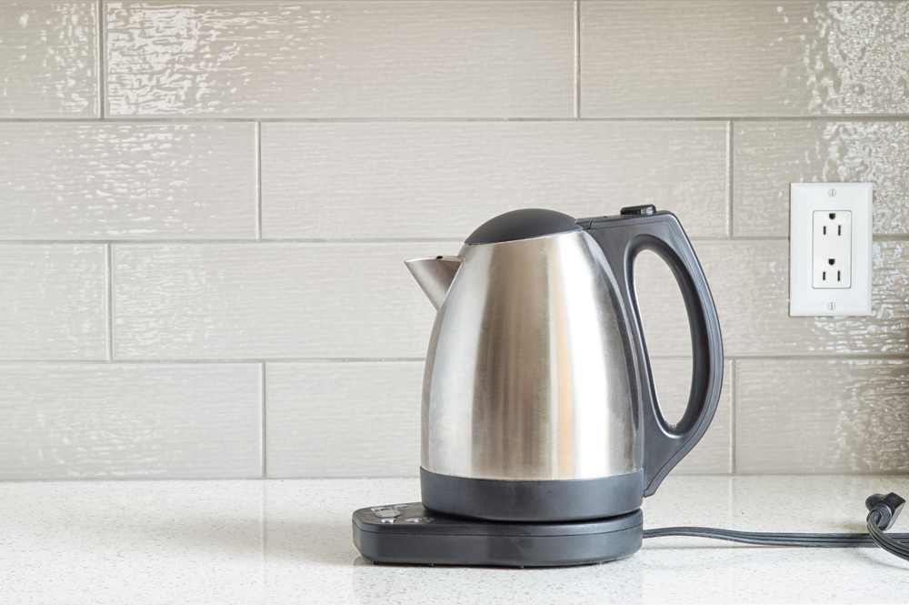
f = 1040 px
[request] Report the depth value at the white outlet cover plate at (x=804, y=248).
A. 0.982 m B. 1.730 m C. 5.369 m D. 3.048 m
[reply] A
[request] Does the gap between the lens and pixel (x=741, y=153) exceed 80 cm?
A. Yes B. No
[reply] A
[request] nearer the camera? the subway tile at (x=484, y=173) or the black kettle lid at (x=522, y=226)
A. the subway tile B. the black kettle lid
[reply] B
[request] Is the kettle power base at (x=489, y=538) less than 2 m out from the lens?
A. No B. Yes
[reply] B
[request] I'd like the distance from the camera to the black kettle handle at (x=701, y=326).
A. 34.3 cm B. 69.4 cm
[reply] B
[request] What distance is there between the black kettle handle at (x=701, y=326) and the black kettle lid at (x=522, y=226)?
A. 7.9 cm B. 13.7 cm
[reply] B
